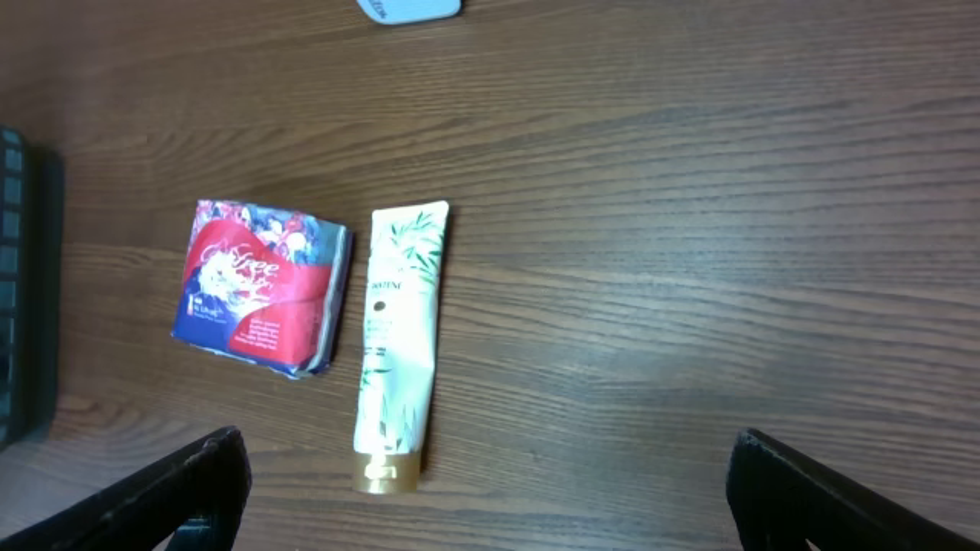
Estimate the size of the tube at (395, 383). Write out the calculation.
True span ≈ 20.8 cm
Endpoints: (386, 493), (410, 207)
Span in pixels = sqrt((410 - 386)^2 + (493 - 207)^2) = 287 px
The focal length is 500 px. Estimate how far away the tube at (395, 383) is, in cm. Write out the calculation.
Distance from the camera = focal length * true span / span in pixels = 500 * 20.8 / 287 = 36.2 cm
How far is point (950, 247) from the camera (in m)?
0.288
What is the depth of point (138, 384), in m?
0.487
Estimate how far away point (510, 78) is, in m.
0.396
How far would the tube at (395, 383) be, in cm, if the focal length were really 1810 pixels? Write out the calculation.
Distance from the camera = focal length * true span / span in pixels = 1810 * 20.8 / 287 = 131.2 cm
